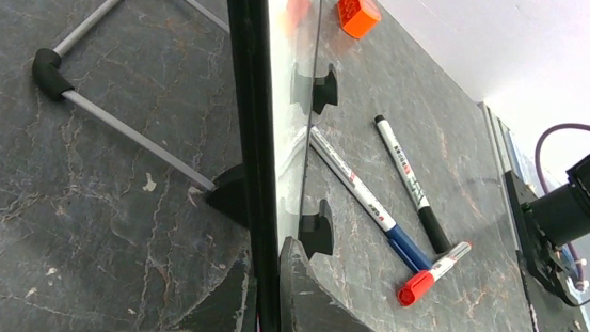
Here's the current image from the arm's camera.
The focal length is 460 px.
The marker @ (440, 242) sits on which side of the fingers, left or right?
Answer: Right
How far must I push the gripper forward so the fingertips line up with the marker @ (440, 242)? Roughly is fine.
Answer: 0.13 m
